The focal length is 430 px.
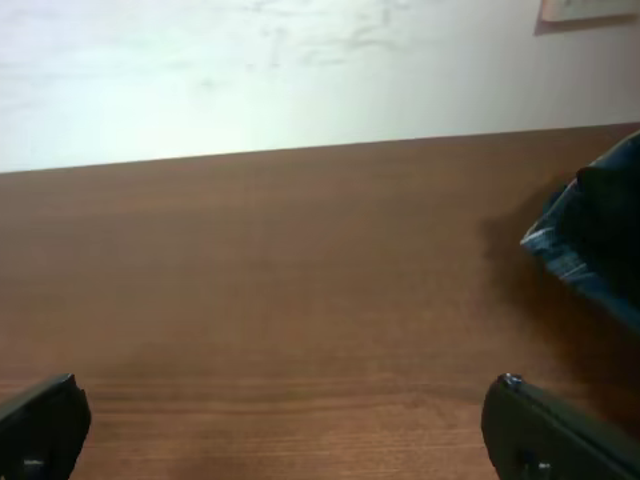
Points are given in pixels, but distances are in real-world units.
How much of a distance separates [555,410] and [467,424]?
21.0 cm

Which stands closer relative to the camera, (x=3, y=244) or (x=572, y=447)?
(x=572, y=447)

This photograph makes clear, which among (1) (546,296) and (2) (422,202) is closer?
(1) (546,296)

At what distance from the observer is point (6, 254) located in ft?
1.392

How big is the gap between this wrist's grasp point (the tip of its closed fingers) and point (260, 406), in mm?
199

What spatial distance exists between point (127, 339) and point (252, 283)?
112mm

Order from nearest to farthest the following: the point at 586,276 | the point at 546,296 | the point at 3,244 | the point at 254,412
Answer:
the point at 254,412
the point at 586,276
the point at 546,296
the point at 3,244

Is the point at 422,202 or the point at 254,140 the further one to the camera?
the point at 254,140

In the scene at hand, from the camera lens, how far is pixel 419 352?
311mm

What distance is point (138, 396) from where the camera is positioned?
0.930ft

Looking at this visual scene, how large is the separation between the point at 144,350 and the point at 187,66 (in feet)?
1.253

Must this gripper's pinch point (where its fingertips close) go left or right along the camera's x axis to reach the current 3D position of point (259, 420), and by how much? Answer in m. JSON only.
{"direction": "left", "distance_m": 0.030}

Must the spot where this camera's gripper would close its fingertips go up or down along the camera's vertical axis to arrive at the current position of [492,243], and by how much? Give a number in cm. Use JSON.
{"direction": "up", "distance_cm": 3.1}

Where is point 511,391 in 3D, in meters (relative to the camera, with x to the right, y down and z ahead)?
(0.038, 0.030, 0.089)

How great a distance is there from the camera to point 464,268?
0.385 m

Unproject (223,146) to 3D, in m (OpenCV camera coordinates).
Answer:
(-0.138, -0.133, 0.605)

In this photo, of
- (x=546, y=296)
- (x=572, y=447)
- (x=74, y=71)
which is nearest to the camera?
(x=572, y=447)

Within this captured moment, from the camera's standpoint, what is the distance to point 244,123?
23.20 inches

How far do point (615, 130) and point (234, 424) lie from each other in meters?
0.628

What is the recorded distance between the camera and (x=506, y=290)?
0.361 m

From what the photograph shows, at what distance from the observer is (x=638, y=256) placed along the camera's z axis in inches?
13.17

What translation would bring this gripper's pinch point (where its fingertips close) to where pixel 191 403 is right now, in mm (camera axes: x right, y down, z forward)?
(-77, 73, 185)

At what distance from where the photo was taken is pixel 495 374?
0.967ft

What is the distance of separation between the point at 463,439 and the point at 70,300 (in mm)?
327

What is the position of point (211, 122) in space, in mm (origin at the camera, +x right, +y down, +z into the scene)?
(-150, -162, 584)

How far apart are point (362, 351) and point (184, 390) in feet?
0.414

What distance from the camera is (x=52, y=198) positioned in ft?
1.715
